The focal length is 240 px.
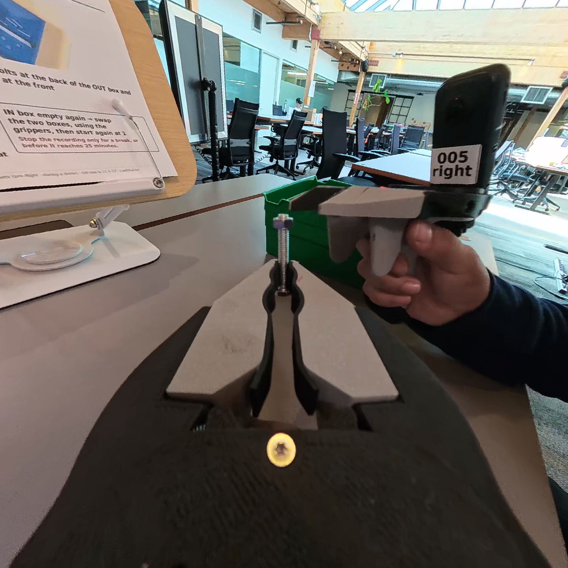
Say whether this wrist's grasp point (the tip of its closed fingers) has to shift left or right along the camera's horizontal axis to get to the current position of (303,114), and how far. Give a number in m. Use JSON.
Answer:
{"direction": "right", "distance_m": 0.299}

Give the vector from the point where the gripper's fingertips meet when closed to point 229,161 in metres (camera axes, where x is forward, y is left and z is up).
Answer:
(2.719, 0.653, 1.463)

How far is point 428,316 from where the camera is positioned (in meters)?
0.226

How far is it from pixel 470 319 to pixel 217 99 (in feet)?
3.252

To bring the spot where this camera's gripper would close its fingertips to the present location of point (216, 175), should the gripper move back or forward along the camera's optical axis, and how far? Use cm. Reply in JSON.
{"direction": "forward", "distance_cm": 74.3}

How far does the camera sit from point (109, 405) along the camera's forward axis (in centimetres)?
6.2

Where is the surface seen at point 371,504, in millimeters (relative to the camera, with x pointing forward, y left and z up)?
(43, -16, -39)

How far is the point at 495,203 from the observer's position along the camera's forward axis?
4.696 m

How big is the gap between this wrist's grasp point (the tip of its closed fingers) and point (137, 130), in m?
0.267

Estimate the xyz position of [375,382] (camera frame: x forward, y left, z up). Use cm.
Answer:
(6.8, -2.6, -2.8)

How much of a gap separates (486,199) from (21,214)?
0.368 m

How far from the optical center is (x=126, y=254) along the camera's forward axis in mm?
353

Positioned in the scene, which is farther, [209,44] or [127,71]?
[209,44]

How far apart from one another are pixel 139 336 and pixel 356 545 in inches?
10.20

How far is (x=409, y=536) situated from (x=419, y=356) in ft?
0.874

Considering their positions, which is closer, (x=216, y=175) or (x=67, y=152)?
(x=67, y=152)

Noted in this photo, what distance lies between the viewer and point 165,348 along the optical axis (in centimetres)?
7.7

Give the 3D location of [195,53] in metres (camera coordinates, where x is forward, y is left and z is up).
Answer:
(0.692, 0.256, 0.670)

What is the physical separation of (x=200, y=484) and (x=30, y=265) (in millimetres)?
394

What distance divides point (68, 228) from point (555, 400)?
76.63 inches

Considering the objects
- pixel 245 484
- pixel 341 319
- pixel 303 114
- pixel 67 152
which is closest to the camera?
pixel 245 484

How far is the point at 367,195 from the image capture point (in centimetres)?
13.6

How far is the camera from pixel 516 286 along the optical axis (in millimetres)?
223

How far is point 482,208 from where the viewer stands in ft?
0.538

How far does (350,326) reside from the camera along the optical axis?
86 millimetres

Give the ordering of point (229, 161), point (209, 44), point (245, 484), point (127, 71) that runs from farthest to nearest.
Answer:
1. point (229, 161)
2. point (209, 44)
3. point (127, 71)
4. point (245, 484)

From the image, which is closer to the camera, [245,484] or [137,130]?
[245,484]
